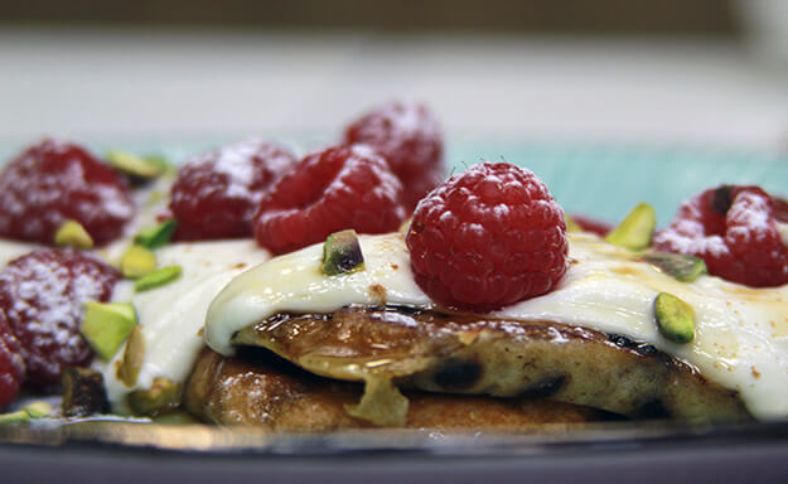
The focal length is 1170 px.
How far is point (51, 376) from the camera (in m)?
0.18
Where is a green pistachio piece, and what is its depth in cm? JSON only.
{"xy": [677, 265], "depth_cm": 17.3}
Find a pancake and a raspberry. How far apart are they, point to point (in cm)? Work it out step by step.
Pancake: pixel (492, 363), depth ≈ 15.5 cm
Raspberry: pixel (488, 238), depth ≈ 15.5 cm
Gap in the image plane ≈ 1.7 cm
Depth gap = 15.5 − 15.5 = 0.0 cm
Total distance = √(gap in the image plane² + depth gap²) = √(1.7² + 0.0²) = 1.7 cm
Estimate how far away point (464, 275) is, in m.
0.16
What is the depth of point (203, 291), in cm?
17.7
